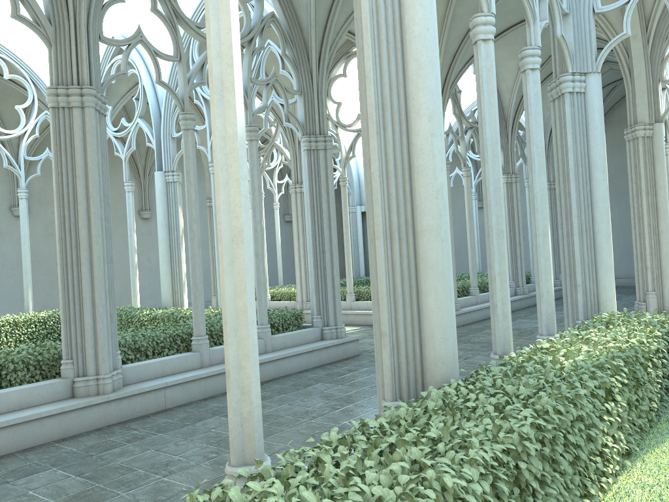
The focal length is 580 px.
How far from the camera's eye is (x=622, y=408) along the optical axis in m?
4.53

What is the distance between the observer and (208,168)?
1941 centimetres

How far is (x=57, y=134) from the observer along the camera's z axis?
6928 millimetres

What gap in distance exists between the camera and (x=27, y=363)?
6.97m

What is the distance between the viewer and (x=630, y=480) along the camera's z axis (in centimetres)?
421

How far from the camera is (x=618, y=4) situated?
7464 millimetres

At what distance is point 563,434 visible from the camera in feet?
11.6

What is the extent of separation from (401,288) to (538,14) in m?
4.29

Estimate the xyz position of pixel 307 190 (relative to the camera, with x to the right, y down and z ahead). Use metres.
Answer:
(-0.49, -1.10, 10.53)

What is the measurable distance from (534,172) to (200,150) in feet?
48.4

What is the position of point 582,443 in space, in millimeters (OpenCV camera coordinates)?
(1546, 1200, 3613)

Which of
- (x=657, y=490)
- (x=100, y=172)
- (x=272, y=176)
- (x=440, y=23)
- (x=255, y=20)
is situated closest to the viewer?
(x=657, y=490)

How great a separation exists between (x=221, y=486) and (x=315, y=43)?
366 inches

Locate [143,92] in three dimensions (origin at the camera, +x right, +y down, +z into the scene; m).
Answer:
(-4.63, -3.84, 14.03)

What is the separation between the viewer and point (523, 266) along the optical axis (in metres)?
17.8

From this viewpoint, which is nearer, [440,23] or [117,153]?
[440,23]

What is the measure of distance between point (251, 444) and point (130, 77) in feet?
49.4

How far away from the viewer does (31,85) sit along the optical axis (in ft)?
49.3

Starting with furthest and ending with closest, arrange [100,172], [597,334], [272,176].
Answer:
1. [272,176]
2. [100,172]
3. [597,334]

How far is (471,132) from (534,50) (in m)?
9.73

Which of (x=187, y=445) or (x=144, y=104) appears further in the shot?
(x=144, y=104)

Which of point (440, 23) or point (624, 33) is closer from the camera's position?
point (624, 33)

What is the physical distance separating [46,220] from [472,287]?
13978mm
